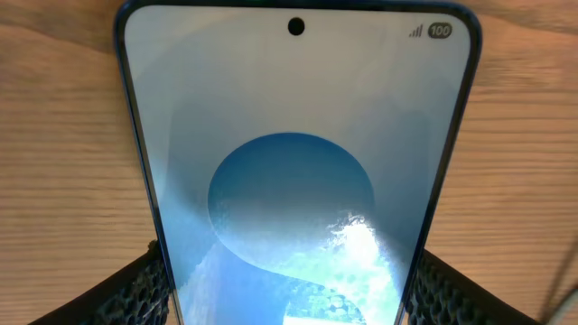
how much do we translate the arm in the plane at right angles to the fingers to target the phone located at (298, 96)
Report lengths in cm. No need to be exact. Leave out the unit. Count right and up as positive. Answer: 0, 6
